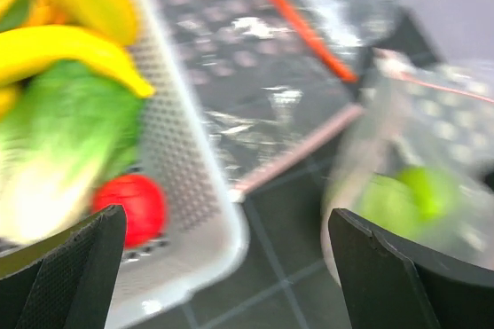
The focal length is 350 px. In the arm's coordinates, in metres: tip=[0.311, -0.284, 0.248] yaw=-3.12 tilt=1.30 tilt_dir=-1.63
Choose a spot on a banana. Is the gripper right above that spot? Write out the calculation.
Banana: at (40, 53)
Where the gripper would land: (177, 268)
Gap right in the picture: about -0.125 m
Gap up in the picture: about 0.156 m
Picture right, in the arm's axes = (cos(yaw), sin(yaw)) = (cos(-3.12), sin(-3.12)) = (-1.000, -0.022)
Picture up, in the arm's axes = (-sin(yaw), cos(yaw)) = (0.022, -1.000)
Move = gap right * picture right + gap up * picture up = -0.125 * (-1.000, -0.022) + 0.156 * (0.022, -1.000) = (0.128, -0.153) m
Target = tip + move = (0.311, -0.284) + (0.128, -0.153) = (0.439, -0.437) m
Distance to move = sqrt(0.128^2 + (-0.153)^2) = 0.199 m
Lined up (within 0.02 m)? 0.199 >= 0.02, so no
